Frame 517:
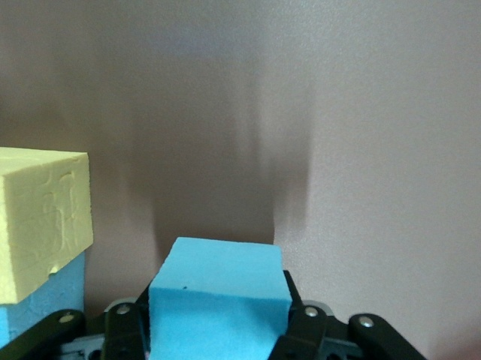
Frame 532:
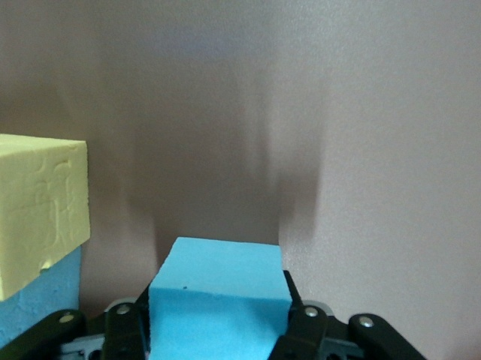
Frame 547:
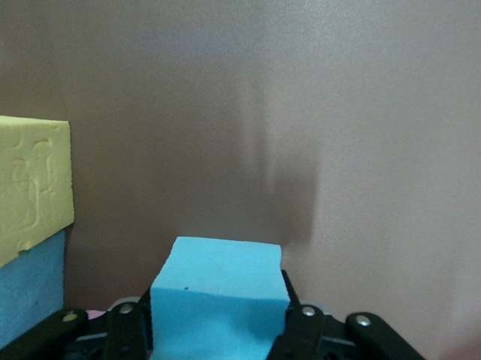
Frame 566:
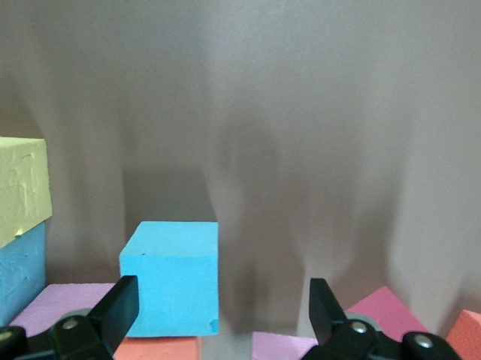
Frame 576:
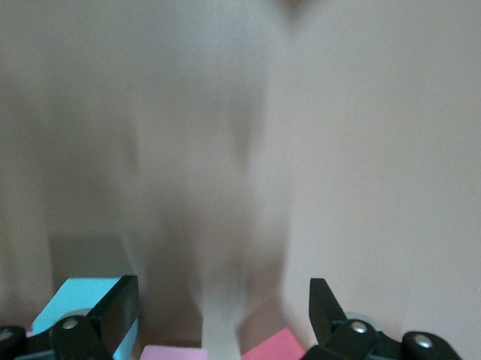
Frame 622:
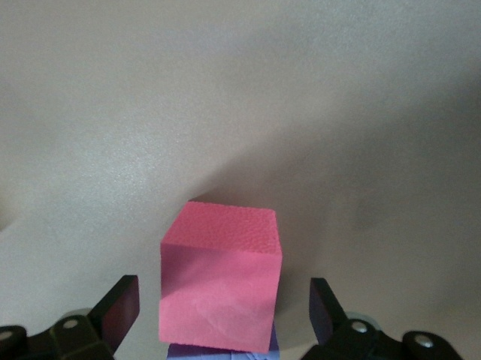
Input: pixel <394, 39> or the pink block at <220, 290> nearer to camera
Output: I'd say the pink block at <220, 290>.
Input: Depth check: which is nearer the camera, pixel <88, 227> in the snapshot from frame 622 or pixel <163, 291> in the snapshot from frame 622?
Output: That would be pixel <163, 291> in the snapshot from frame 622.
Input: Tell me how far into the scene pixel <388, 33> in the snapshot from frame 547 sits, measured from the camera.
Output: Depth: 14.3 centimetres.
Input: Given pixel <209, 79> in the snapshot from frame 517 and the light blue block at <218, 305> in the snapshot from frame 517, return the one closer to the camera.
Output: Looks like the light blue block at <218, 305> in the snapshot from frame 517.
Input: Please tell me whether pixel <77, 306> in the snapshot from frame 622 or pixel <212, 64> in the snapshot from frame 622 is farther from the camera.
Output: My answer is pixel <77, 306> in the snapshot from frame 622.
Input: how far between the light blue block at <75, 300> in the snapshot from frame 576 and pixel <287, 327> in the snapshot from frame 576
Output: Straight line: 20.4 centimetres.
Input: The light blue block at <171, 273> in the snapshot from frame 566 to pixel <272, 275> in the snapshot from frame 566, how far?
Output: About 10.5 centimetres.
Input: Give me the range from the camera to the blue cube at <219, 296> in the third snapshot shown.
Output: The depth is 11.7 centimetres.
